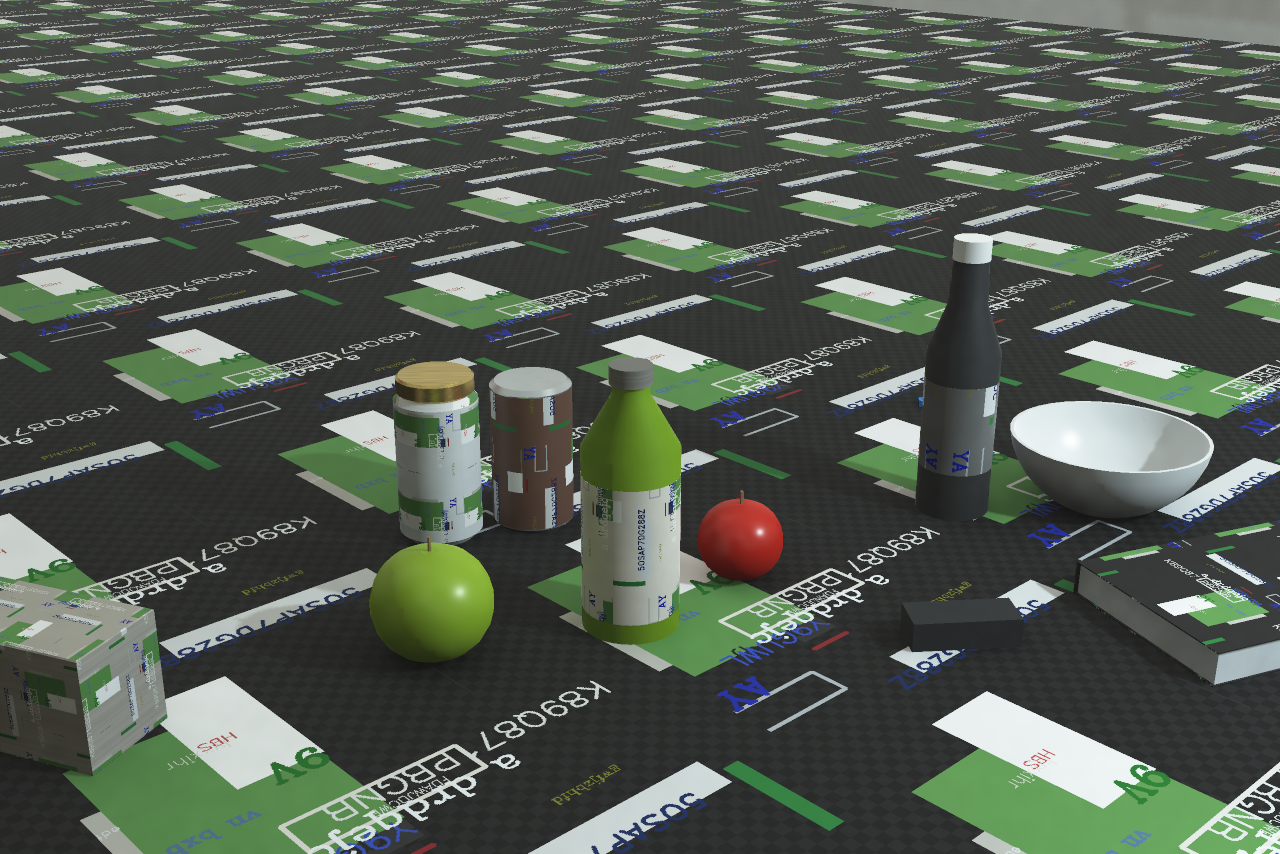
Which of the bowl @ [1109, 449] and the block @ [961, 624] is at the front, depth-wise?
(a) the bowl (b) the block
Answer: (b) the block
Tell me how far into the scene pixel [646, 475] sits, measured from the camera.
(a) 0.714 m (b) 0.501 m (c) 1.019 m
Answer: (c) 1.019 m
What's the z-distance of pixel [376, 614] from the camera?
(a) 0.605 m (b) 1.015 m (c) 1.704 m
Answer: (b) 1.015 m
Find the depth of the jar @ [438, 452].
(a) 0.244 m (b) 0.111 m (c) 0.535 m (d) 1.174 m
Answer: (d) 1.174 m
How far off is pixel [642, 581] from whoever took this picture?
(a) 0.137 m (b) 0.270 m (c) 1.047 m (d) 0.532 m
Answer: (c) 1.047 m
